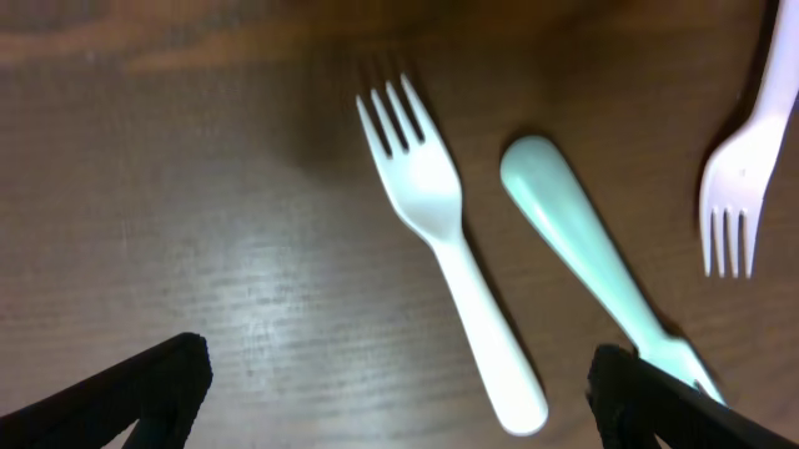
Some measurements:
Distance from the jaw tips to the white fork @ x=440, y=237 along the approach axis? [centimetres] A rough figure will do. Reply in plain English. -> Along the gripper's pointing direction, the white fork @ x=440, y=237 lies ahead of the fingertips by 7 centimeters.
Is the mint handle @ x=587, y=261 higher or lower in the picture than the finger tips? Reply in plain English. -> The mint handle @ x=587, y=261 is higher in the picture.
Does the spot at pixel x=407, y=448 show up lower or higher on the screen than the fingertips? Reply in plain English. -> In the photo, the spot at pixel x=407, y=448 appears lower than the fingertips.
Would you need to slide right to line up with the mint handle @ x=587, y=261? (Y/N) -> Y.
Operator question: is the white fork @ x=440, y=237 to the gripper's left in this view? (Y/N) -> N.
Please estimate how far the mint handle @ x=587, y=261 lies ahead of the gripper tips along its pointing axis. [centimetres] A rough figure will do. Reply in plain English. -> The forward offset of the mint handle @ x=587, y=261 from the gripper's fingertips along the gripper's axis is 7 centimeters.
